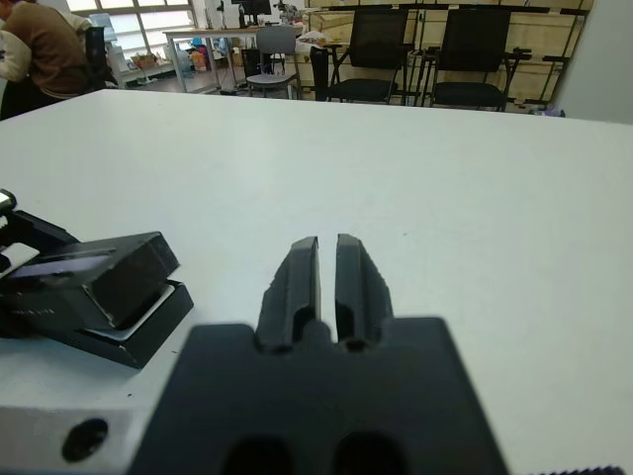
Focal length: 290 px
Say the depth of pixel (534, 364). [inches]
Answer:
6.3 in.
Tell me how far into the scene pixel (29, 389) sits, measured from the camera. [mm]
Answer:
153 mm.
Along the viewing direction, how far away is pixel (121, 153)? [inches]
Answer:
16.7 in.
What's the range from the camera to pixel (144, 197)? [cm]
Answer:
31.8 cm.
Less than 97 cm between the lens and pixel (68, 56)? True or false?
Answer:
False.
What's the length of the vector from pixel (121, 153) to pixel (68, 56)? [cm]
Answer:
190.2 cm.
